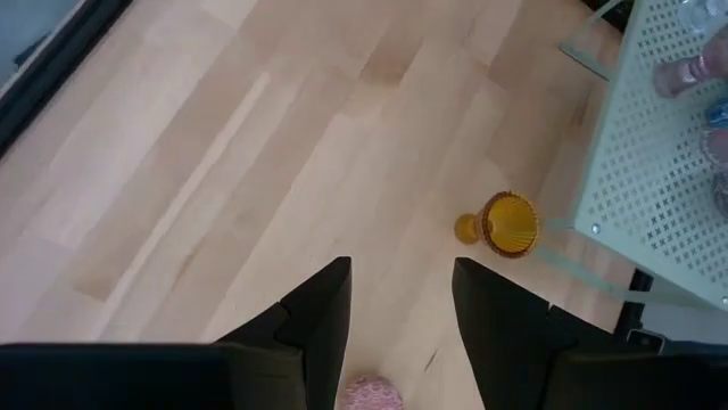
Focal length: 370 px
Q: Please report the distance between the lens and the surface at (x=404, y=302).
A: approx. 426 mm
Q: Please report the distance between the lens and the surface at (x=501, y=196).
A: approx. 373 mm
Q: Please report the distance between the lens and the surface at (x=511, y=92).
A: approx. 497 mm
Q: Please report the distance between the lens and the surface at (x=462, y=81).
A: approx. 479 mm
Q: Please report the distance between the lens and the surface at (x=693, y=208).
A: approx. 375 mm
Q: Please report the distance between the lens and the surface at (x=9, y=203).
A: approx. 336 mm
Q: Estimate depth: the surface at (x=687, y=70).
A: approx. 357 mm
